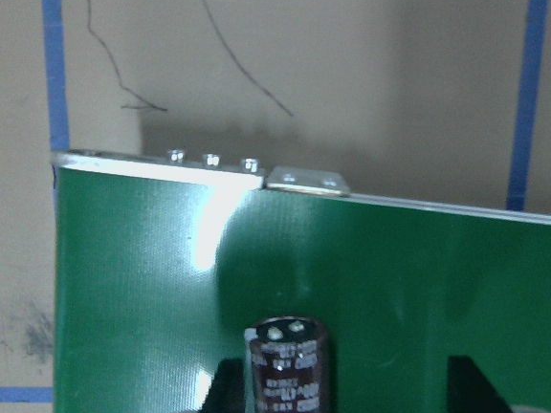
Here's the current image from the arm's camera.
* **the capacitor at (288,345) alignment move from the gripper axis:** 0.8 inches left, 0.5 inches up
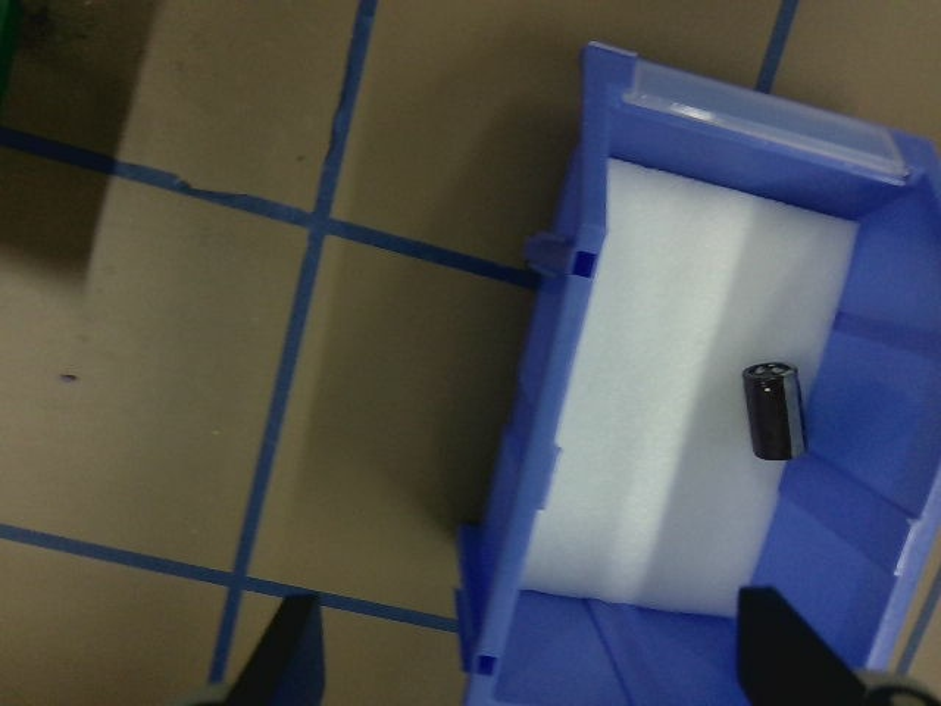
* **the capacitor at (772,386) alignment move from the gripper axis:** 6.8 inches right, 0.5 inches up
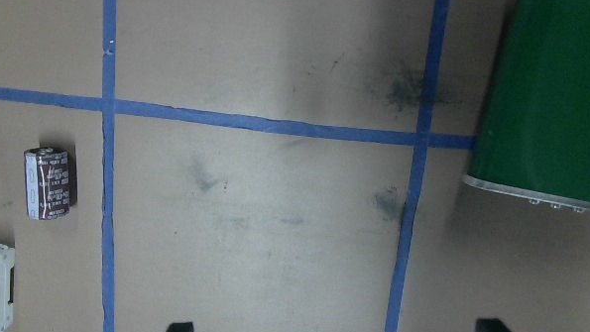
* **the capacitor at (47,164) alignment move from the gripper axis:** 7.8 inches left, 1.6 inches up
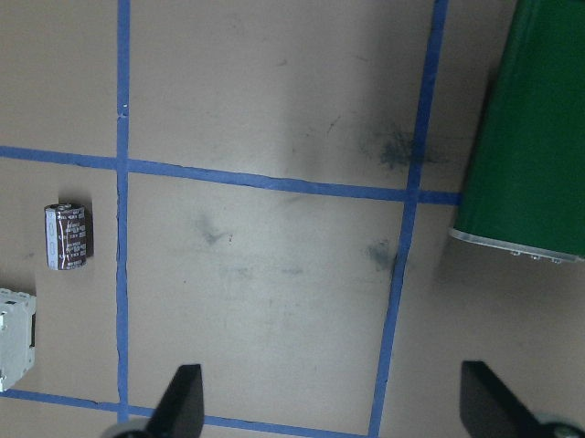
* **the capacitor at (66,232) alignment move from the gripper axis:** 7.8 inches left, 1.1 inches up
